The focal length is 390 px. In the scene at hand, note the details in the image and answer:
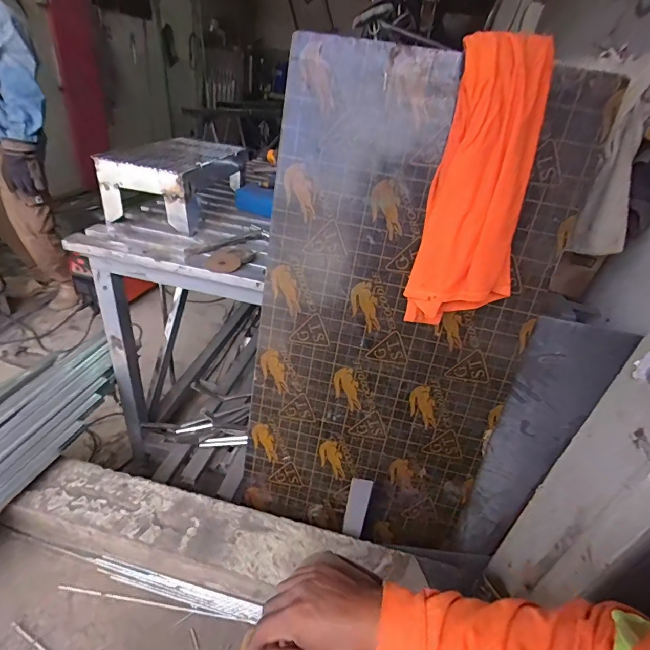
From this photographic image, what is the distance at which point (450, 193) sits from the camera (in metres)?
0.67

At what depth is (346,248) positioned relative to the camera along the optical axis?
779 millimetres

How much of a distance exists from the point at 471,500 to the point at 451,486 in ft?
0.21

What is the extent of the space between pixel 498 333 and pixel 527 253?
165mm

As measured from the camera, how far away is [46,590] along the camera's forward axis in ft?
2.75

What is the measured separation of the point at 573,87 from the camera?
0.61 m

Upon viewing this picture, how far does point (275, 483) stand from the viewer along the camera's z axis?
3.291 ft

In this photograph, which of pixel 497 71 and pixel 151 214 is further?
pixel 151 214

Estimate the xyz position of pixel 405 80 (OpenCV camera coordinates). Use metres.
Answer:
(0.137, -0.417, 0.662)

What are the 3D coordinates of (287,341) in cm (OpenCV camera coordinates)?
(-8.4, 3.7, 87.0)

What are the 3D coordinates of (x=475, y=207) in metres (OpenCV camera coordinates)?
(0.255, -0.200, 0.658)

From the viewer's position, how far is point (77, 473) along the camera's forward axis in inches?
37.56

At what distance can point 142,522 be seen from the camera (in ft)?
2.88

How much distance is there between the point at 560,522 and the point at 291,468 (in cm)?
58.2

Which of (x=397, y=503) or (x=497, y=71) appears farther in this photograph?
(x=397, y=503)

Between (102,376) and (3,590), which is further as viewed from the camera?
(102,376)

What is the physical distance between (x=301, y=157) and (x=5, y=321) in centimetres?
204.9

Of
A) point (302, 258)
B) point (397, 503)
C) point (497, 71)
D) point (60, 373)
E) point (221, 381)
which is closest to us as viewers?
point (497, 71)

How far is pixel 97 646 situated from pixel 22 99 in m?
1.94

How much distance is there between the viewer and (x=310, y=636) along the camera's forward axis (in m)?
0.37

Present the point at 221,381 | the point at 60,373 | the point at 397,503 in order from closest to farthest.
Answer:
the point at 397,503 < the point at 60,373 < the point at 221,381

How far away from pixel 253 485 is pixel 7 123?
179.7cm

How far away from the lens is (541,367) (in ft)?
2.66
